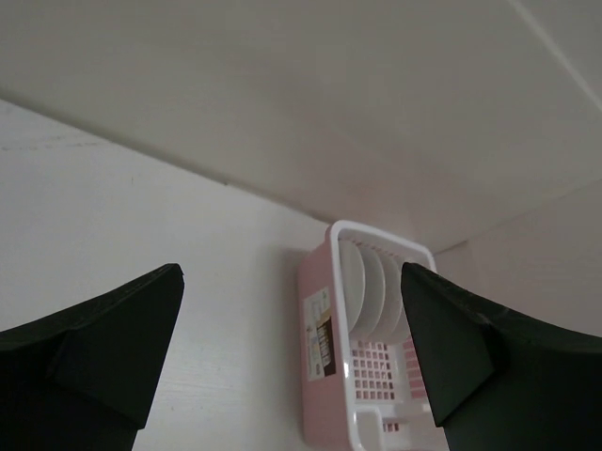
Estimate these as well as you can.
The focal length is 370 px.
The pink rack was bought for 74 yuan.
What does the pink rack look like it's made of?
It looks like it's made of plastic.

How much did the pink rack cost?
It cost 74 yuan.

Between the point at (164,49) and the rack at (313,310), what's the distance? Use a full sentence.
The real-world distance between the point at (164,49) and the rack at (313,310) is approximately 482 mm.

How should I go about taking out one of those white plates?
Grip one plate gently by its rim and lift it out slowly so it doesn't knock against the others.

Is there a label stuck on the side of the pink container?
Yes, there is a label on its side.

